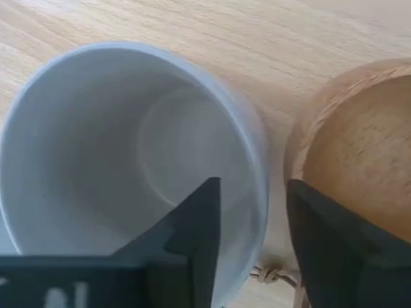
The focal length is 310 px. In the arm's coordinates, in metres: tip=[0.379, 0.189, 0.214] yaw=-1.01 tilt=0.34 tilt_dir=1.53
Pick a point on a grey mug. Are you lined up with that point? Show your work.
Grey mug: at (131, 148)
Going straight down, the gripper lands at: (259, 190)
Gap right in the image ≈ -0.091 m
Gap up in the image ≈ -0.002 m
Image right, in the arm's axes = (cos(yaw), sin(yaw)) = (cos(-1.01), sin(-1.01)) = (0.532, -0.847)
Image up, in the arm's axes = (-sin(yaw), cos(yaw)) = (0.847, 0.532)
Move = gap right × image right + gap up × image up = -0.091 × (0.532, -0.847) + (-0.002) × (0.847, 0.532) = (-0.050, 0.076) m
Goal = tip + move = (0.379, 0.189) + (-0.050, 0.076) = (0.329, 0.265) m
Length of the move = √((-0.050)² + 0.076²) = 0.091 m
Lined up (within 0.02 m)? 0.091 ≥ 0.02, so no
